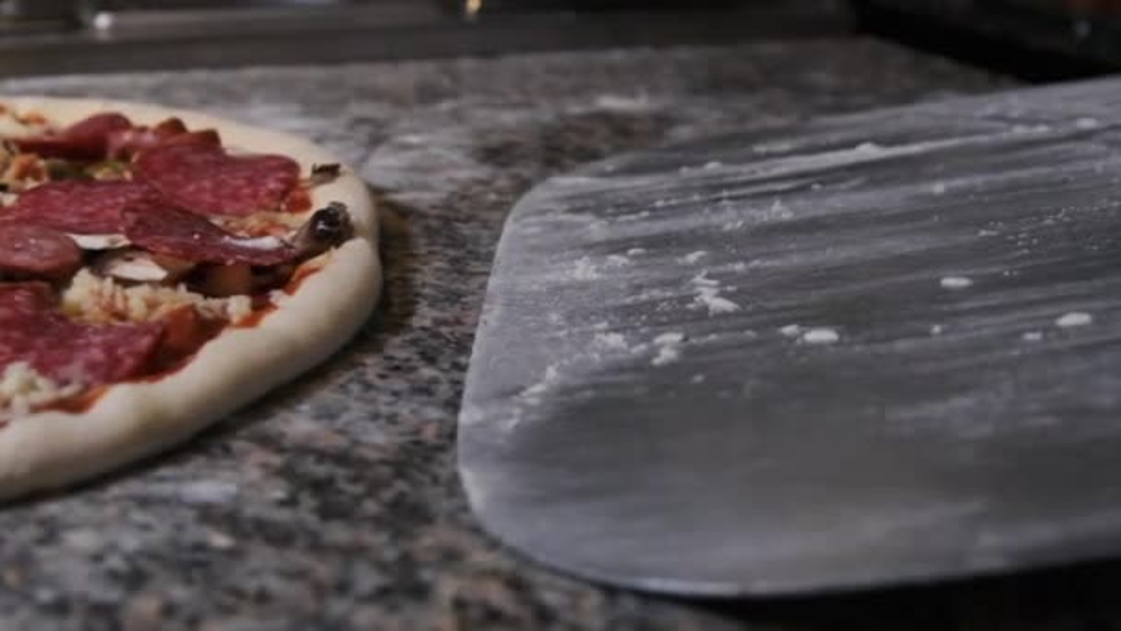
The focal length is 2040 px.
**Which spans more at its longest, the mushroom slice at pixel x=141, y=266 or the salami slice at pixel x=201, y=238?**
The salami slice.

